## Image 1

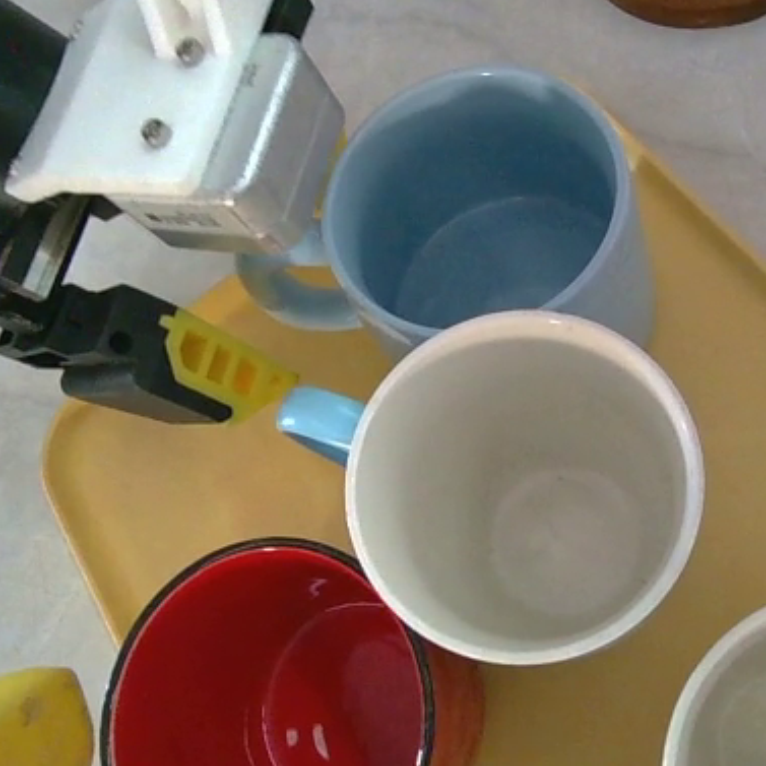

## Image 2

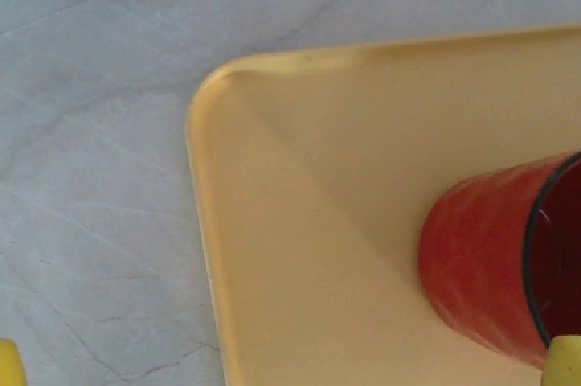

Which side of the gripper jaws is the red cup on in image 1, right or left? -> left
